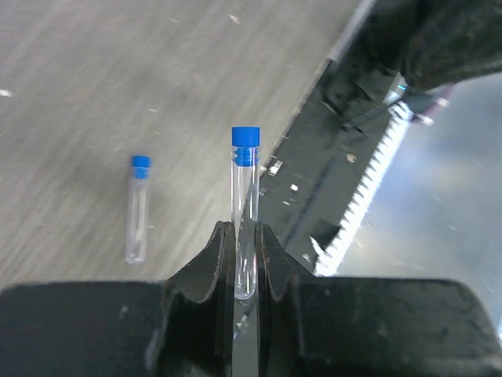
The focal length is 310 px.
Operator: Actual length of the blue cap @ (245, 137), please. Measure in cm. Just the number.
Robot: 1.2
Operator: Quick one: depth of the blue cap @ (245, 137) in cm? Just the number.
Robot: 13.1
